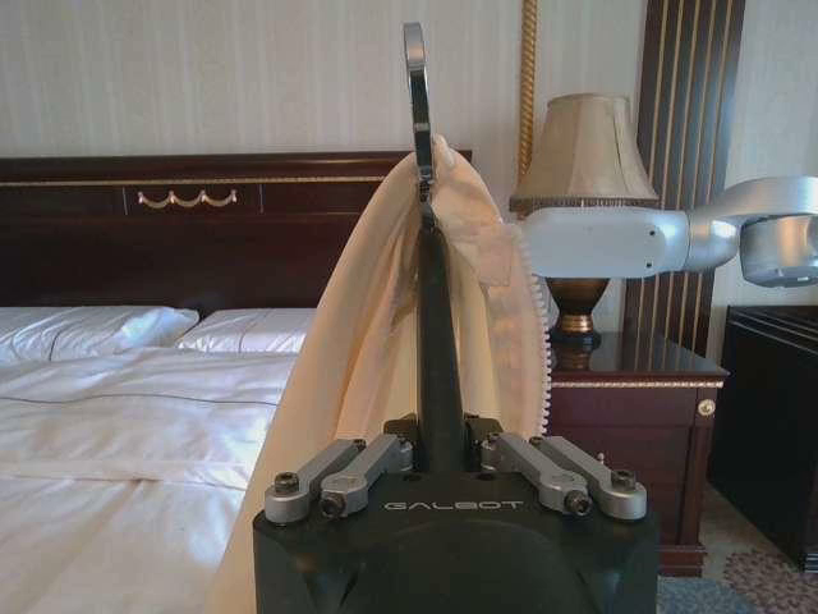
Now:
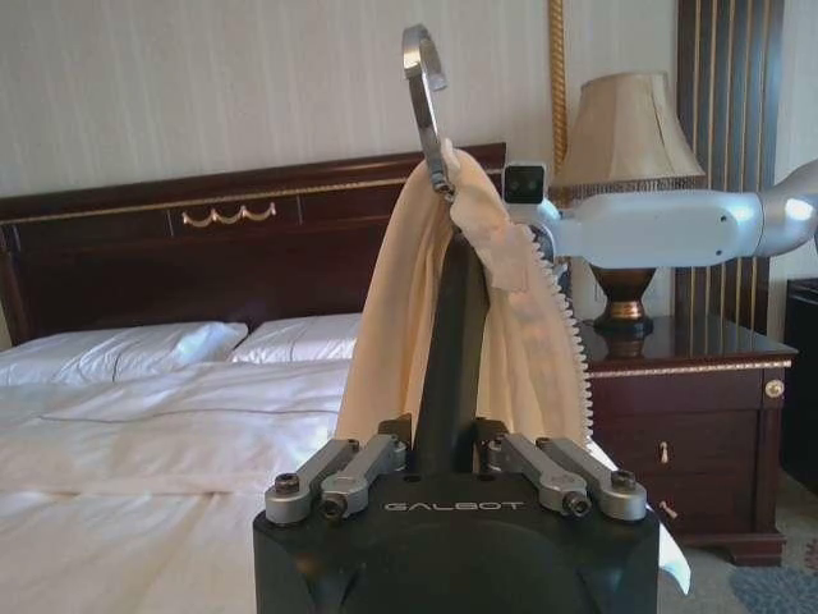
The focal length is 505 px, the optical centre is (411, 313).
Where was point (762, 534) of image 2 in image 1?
[686, 545]
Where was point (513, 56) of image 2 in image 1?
[485, 67]
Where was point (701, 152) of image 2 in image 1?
[656, 178]
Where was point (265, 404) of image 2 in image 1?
[205, 393]
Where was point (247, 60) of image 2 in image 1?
[218, 43]
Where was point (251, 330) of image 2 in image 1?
[202, 318]
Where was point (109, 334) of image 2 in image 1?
[49, 312]
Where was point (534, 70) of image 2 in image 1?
[505, 83]
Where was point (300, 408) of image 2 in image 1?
[241, 399]
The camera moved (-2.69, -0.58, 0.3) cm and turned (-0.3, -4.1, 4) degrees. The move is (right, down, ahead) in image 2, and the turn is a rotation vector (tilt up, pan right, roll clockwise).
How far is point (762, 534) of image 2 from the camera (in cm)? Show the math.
Same point in image 1: (686, 545)
Lens distortion: small
With the camera's turn undone = (686, 545) rotated by (0.3, 4.1, -4) degrees = (751, 530)
Shift in x = 751 − 762 = -11 px
Pixels from centre = 751 − 411 = 340 px
Depth = (focal length × move right − pixels from centre × move ahead) ÷ shift = (505 × (-2.69) − 340 × 0.3) ÷ (-11) = (-1358.45 − 102) ÷ (-11) = -1460.45 ÷ (-11) = 132.8 cm
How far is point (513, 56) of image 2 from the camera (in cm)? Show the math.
Same point in image 1: (485, 67)
Lens distortion: small
With the camera's turn undone = (485, 67) rotated by (0.3, 4.1, -4) degrees = (505, 55)
Shift in x = 505 − 513 = -8 px, too small to triangulate
Depth by eye ≈ 165.0 cm
